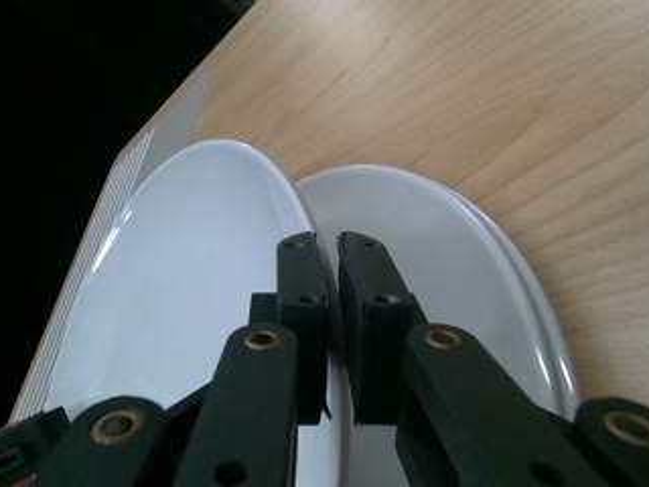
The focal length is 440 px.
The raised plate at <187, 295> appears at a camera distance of 19.9cm.
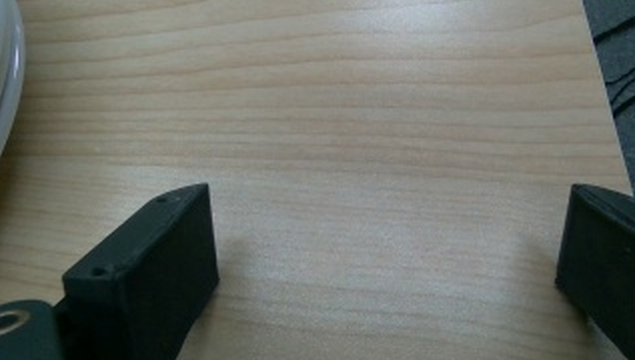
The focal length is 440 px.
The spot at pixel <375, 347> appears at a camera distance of 9.5cm.
